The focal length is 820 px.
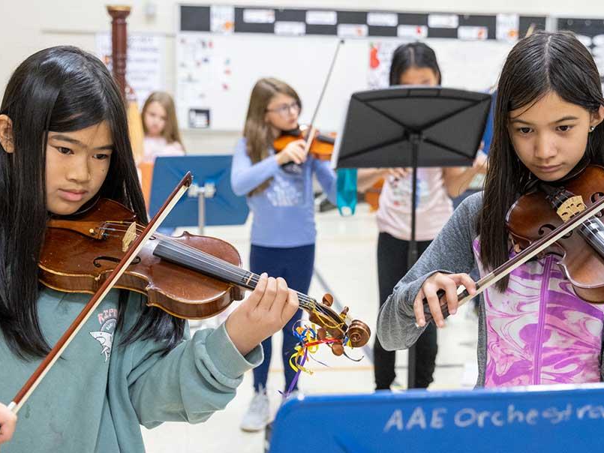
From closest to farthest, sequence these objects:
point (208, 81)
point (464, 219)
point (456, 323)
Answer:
point (464, 219), point (456, 323), point (208, 81)

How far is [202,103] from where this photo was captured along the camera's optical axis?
8198mm

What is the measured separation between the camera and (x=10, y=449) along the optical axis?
3.96 ft

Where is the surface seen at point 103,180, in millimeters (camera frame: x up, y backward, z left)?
(76, -1341, 328)

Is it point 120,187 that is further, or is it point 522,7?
point 522,7

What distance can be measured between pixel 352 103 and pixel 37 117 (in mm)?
1564

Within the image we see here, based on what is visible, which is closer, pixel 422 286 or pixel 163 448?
pixel 422 286

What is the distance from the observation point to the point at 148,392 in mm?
1294

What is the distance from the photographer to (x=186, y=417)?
1294 mm

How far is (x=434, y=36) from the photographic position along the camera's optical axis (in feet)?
27.7

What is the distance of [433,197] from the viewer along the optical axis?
3.19 m

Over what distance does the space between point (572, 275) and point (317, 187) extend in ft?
22.3

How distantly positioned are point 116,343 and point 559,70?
0.86m

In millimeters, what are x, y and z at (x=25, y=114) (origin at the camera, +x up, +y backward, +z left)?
(175, -1266, 432)

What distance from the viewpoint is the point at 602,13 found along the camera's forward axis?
8.70m

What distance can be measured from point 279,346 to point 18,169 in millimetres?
3001

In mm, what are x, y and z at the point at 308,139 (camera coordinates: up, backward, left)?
(347, -3255, -27)

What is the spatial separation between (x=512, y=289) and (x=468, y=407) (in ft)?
2.28

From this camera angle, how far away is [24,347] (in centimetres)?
122

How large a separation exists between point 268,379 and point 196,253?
217cm

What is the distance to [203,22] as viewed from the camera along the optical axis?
804 cm

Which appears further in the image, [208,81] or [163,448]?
[208,81]

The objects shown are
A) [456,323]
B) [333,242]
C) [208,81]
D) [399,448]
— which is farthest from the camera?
[208,81]
